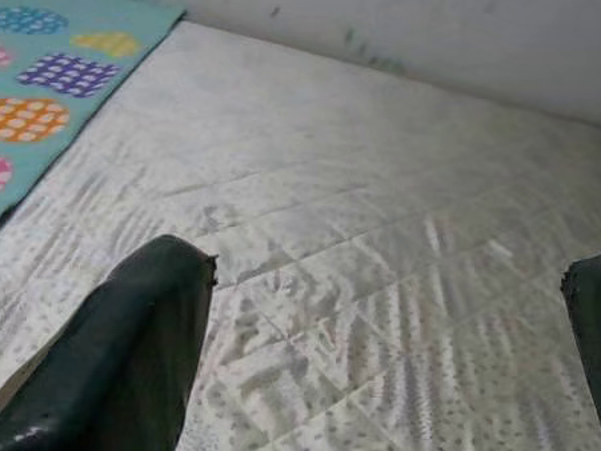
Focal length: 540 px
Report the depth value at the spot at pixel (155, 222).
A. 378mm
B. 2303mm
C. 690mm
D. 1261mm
C

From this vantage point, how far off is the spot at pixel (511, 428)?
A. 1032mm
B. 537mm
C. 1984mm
B

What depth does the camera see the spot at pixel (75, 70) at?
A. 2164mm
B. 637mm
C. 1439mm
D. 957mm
D

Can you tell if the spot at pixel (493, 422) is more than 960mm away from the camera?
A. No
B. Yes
A

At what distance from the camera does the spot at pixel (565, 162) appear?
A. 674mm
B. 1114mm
B

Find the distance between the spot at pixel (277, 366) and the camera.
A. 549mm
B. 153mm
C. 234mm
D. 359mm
A

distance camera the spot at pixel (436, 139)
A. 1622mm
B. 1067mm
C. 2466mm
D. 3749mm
B

